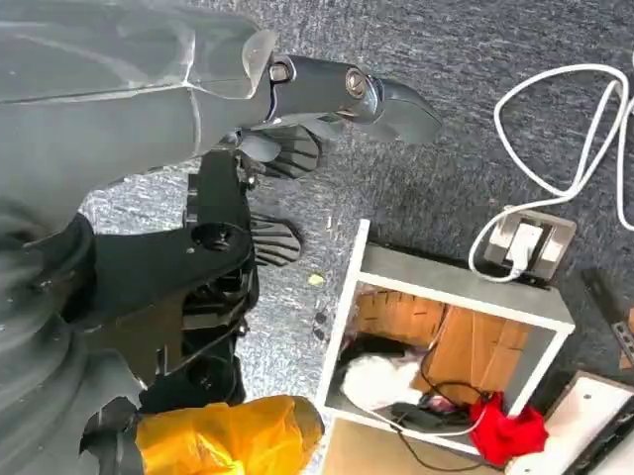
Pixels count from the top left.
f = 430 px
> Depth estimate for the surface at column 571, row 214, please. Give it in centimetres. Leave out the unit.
75.7
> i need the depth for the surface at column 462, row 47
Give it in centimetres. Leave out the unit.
68.8
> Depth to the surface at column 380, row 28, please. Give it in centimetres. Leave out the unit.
70.8
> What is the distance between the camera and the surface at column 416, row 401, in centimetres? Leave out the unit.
90.6
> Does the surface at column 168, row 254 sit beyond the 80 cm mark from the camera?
no
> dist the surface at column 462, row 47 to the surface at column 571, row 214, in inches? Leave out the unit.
14.2
